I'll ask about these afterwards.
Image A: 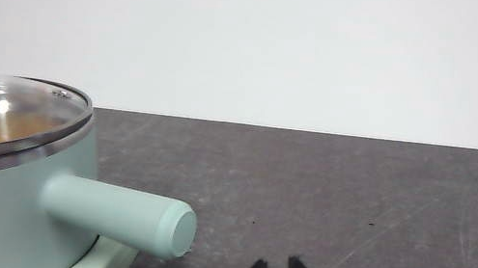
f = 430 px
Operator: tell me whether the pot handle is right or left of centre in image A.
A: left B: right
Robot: A
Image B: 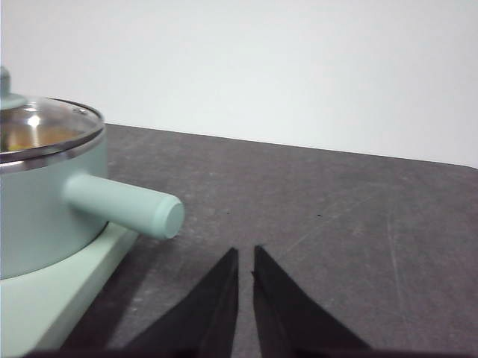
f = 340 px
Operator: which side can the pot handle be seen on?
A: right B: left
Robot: B
